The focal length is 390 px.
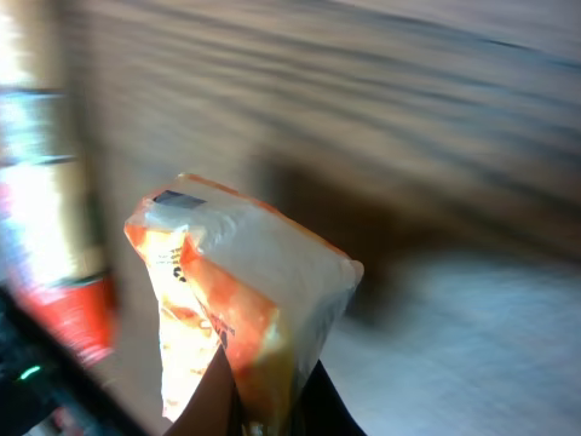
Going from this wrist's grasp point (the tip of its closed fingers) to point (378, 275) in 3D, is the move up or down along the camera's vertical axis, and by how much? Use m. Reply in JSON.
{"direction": "up", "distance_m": 0.019}

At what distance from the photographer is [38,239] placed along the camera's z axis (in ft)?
0.603

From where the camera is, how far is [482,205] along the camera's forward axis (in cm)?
8.5

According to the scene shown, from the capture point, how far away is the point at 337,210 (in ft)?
0.355

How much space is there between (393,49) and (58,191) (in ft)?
0.505

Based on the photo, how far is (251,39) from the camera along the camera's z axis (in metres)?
0.101

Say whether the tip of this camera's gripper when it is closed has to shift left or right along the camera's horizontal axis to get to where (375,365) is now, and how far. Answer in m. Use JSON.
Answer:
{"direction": "right", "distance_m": 0.031}

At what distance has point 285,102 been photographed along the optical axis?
103mm

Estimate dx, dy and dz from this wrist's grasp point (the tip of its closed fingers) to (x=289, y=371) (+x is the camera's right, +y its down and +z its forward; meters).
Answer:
(0.004, -0.007, -0.025)

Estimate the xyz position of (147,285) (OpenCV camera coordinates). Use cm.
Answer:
(-7.6, 3.6, 20.6)

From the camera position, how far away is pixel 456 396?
0.367ft

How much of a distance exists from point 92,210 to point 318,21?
0.150m

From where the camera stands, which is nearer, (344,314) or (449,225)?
(449,225)

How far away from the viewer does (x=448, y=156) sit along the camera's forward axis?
8.5 centimetres

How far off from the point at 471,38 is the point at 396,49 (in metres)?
0.014

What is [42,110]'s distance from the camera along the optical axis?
148 mm

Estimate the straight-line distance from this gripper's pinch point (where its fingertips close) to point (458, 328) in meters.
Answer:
0.048

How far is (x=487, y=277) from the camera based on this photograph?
91 mm

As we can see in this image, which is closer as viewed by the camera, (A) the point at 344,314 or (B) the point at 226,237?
(B) the point at 226,237

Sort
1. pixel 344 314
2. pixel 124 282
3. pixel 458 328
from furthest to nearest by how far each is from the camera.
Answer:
pixel 124 282 > pixel 344 314 > pixel 458 328

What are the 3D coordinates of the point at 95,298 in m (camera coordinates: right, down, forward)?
(-0.110, 0.045, 0.216)

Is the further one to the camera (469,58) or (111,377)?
(111,377)

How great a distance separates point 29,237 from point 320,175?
0.157m

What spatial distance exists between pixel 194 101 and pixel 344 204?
0.059 meters

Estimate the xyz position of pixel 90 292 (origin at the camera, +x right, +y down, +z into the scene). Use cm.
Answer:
(-11.0, 4.1, 21.1)

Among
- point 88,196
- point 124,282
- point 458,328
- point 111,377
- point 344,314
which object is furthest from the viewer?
point 111,377
